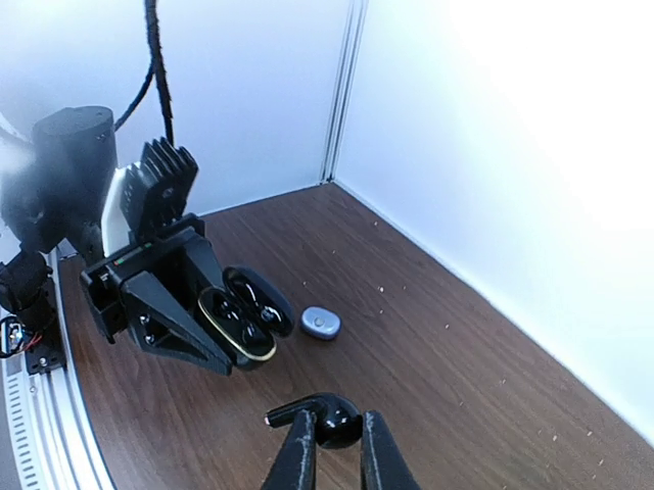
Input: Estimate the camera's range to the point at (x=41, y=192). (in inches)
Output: Approx. 8.1 in
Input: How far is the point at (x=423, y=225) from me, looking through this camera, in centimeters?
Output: Approx. 76.9 cm
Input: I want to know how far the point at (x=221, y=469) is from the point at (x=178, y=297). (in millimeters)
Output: Approx. 250 mm
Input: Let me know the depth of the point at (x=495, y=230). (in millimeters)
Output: Approx. 629 mm
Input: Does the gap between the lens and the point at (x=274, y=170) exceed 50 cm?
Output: Yes
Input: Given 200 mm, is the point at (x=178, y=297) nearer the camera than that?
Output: No
